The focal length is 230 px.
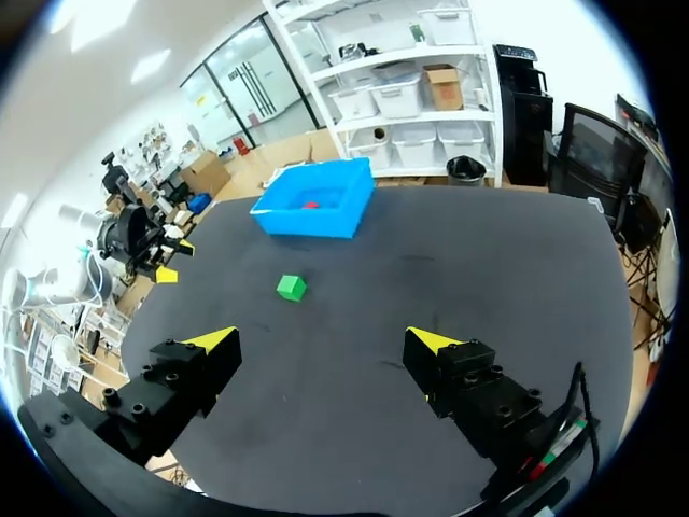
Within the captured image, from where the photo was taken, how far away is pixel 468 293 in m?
0.25

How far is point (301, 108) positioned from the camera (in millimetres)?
3074

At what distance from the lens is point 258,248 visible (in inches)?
19.23

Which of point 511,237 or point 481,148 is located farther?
point 481,148

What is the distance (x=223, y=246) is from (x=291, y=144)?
3.02 m

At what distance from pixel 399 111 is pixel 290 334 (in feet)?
4.25

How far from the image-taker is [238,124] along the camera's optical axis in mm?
3525

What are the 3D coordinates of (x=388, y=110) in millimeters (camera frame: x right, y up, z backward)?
(332, 826, -1122)

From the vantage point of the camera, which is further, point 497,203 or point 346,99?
point 346,99

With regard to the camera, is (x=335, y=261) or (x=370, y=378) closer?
(x=370, y=378)

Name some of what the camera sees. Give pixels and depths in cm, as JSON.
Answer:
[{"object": "small green cube", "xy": [289, 287], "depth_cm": 34.3}]

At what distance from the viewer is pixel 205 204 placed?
9.507 ft

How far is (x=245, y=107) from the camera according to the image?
3.22 m

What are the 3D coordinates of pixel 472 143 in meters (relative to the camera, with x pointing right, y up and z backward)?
(0.864, 0.661, -1.090)

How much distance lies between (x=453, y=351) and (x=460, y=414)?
27mm

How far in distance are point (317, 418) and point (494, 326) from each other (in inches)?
9.48

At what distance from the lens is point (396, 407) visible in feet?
0.66

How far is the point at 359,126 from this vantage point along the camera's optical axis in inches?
51.96
